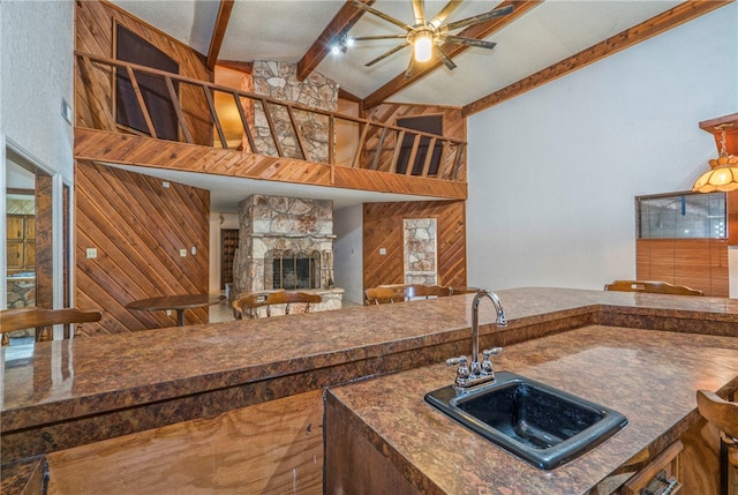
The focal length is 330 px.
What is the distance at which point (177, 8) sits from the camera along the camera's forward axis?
4.07 meters

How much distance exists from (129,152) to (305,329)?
3.30 m

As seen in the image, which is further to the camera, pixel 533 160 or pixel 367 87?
pixel 367 87

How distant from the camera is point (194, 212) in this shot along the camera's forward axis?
483cm

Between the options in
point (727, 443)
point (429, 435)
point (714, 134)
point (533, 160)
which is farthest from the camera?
point (533, 160)

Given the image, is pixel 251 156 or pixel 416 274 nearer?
pixel 251 156

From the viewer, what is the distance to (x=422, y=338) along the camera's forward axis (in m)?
1.19

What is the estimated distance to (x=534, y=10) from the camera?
3924 millimetres

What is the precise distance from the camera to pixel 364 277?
271 inches

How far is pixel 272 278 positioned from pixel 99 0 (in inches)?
158

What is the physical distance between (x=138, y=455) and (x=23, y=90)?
2.58 m

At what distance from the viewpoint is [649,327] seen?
1.74 metres

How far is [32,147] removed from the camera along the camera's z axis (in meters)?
2.26

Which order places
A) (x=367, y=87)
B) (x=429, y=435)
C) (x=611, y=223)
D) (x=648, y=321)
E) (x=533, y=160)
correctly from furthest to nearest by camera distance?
(x=367, y=87) > (x=533, y=160) > (x=611, y=223) > (x=648, y=321) > (x=429, y=435)

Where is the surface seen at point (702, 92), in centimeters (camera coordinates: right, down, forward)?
(356, -165, 350)

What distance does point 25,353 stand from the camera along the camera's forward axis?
1010 millimetres

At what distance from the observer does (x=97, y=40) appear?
3.71 metres

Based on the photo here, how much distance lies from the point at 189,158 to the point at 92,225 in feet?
3.95

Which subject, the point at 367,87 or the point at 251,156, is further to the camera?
the point at 367,87

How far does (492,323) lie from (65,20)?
4505 mm

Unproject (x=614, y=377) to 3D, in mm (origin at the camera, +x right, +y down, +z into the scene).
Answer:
(833, 443, 1116)

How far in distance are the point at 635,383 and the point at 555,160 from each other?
4.55 m

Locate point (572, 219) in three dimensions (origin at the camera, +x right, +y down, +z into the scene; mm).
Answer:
(2868, -390, 4625)
